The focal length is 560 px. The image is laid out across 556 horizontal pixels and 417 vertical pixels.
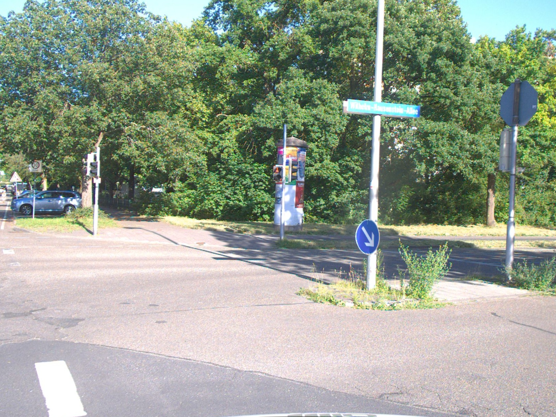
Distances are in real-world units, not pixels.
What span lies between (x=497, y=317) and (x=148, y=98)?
25.2 m

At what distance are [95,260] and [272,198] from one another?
19647 millimetres

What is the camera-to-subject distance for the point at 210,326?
6831 millimetres

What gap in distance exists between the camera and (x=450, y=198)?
43.9 metres

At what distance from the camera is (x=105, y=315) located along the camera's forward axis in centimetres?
737

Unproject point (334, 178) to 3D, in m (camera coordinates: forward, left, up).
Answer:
(31.07, -3.15, 1.58)

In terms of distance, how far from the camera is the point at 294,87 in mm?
31750

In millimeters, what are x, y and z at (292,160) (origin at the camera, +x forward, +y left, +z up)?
(26263, -688, 2138)

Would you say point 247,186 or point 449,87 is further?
point 247,186

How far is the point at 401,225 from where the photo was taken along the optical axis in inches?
1359

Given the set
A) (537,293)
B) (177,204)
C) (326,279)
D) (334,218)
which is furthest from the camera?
(177,204)

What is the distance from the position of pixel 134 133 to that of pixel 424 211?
2365 cm

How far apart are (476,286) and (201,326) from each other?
22.1ft

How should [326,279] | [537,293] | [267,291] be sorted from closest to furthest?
[267,291] < [537,293] < [326,279]

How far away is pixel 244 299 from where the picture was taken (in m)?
8.80

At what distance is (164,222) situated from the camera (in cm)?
2941

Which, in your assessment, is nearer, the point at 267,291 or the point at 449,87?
the point at 267,291

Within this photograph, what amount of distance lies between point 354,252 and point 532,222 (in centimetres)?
3061

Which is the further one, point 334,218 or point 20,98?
point 334,218

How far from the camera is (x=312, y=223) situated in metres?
30.6

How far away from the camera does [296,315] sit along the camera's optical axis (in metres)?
7.73

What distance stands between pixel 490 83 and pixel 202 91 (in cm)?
1760

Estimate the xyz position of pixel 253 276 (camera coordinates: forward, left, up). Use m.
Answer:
(11.48, 0.49, -1.31)
